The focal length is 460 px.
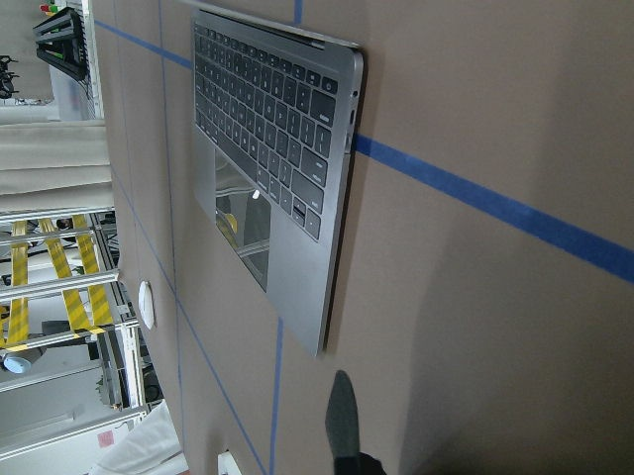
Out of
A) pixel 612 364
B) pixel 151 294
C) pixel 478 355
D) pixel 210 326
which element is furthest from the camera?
pixel 151 294

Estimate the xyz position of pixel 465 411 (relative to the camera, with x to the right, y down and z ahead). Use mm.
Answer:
(70, 83, 216)

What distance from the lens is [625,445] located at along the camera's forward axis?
6.00 inches

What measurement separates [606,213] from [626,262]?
0.055 ft

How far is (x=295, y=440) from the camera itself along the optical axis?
40.7 centimetres

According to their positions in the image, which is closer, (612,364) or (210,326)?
(612,364)

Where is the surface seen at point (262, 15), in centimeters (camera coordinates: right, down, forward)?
(-4.1, -16.6, 34.3)

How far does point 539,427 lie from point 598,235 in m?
0.083

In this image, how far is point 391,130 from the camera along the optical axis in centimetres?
23.4

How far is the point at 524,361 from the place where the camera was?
183mm

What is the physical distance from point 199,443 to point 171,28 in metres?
0.664

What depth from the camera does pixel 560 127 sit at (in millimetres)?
157

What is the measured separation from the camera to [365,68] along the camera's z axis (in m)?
0.244

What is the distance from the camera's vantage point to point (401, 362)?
254 millimetres

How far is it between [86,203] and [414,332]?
2.006 meters

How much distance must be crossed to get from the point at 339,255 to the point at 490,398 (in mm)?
129

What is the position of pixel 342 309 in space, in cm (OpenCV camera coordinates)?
(1.7, 4.9, 30.3)

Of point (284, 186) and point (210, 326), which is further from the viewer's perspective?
point (210, 326)

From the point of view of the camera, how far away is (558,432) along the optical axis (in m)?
0.174

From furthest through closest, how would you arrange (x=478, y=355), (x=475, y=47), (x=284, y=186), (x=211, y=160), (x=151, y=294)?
(x=151, y=294)
(x=211, y=160)
(x=284, y=186)
(x=478, y=355)
(x=475, y=47)

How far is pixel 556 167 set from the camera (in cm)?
16.0

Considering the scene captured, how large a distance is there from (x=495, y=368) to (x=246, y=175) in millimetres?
275

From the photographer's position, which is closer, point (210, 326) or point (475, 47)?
point (475, 47)
